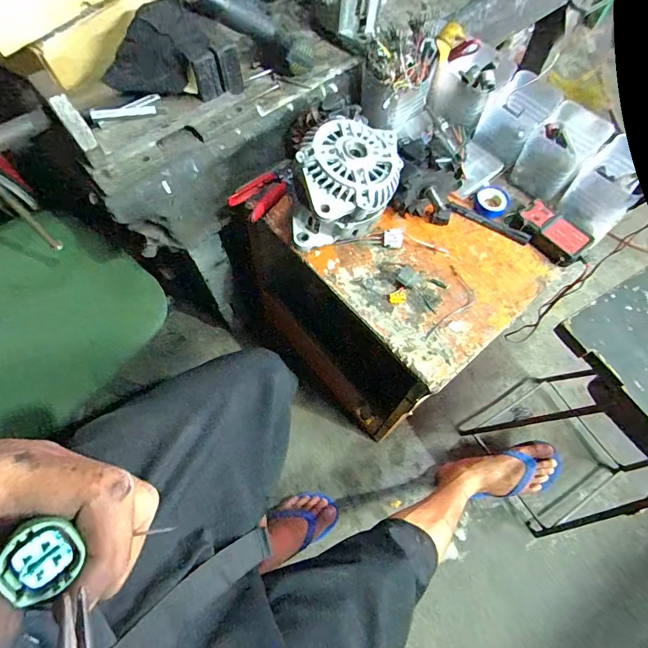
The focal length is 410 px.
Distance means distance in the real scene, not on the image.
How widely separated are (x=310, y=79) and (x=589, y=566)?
118.4 centimetres

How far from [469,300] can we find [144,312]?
57.2 cm

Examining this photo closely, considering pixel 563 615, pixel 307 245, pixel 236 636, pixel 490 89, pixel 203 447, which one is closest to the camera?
pixel 236 636

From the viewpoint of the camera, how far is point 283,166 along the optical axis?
0.681 m

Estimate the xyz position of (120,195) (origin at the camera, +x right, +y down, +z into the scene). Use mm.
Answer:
(-285, -180, 576)

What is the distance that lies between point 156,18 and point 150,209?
0.826ft

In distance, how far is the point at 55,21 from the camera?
23.48 inches

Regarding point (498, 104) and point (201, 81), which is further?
point (498, 104)

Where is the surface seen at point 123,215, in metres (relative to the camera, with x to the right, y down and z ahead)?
(-0.289, -0.157, 0.593)

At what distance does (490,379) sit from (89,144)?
98.2 centimetres

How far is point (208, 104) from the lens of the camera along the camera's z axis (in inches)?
23.55

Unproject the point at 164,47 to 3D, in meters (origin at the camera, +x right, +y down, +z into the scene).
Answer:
(-0.212, -0.367, 0.546)

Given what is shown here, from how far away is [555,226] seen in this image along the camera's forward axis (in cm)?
62.4

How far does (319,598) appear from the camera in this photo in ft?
1.443

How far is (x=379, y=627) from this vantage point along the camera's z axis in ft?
1.431

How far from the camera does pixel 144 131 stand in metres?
0.580

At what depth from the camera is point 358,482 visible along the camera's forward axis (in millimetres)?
939

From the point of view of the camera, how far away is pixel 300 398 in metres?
1.034

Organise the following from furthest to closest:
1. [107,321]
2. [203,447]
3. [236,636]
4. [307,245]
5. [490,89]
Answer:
[107,321] → [490,89] → [307,245] → [203,447] → [236,636]

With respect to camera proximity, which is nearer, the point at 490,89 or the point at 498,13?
the point at 490,89

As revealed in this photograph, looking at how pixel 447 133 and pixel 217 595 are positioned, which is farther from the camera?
pixel 447 133

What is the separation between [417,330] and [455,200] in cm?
23.8

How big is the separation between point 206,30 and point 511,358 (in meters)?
0.975
